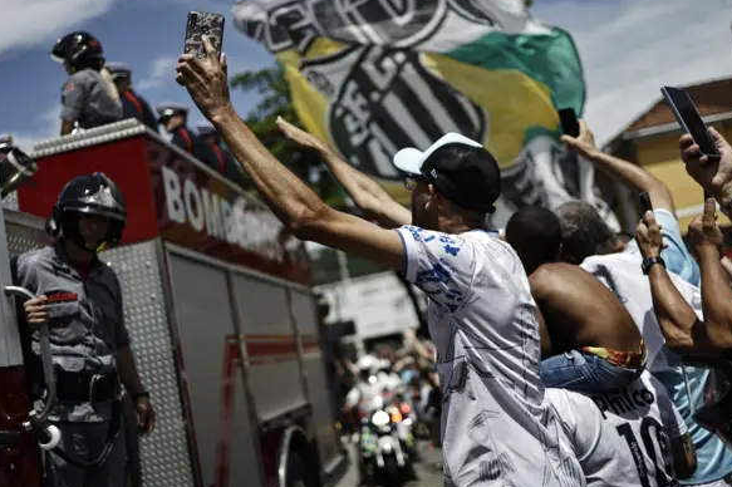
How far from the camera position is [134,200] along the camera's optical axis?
5067mm

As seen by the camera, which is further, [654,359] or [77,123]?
[77,123]

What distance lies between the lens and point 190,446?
4.78 m

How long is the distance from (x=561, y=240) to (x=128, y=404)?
7.55ft

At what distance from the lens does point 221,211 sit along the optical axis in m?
6.33

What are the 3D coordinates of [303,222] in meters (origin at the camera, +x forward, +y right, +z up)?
(2.37, -0.16, 0.05)

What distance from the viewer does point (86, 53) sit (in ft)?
19.5

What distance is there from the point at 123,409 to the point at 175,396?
459 millimetres

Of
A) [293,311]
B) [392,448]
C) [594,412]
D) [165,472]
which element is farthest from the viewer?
[392,448]

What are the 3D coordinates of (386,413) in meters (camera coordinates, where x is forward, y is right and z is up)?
(12.25, 0.27, -2.29)

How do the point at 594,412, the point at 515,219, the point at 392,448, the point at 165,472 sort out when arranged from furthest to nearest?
the point at 392,448 → the point at 165,472 → the point at 515,219 → the point at 594,412

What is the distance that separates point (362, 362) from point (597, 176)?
296 inches

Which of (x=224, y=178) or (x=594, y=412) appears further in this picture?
(x=224, y=178)

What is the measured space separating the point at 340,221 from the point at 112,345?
2.20 m

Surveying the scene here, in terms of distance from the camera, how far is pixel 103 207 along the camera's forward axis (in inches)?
165

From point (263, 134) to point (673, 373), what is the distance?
78.1 feet

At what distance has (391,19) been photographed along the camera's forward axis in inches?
362

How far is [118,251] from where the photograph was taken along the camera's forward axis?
16.4 feet

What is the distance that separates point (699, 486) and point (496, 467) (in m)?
1.54

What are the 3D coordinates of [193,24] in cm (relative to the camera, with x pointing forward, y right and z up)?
(246, -46, 59)

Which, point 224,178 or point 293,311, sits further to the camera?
point 293,311

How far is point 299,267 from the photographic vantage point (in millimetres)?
8768

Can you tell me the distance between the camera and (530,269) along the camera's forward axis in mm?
3598
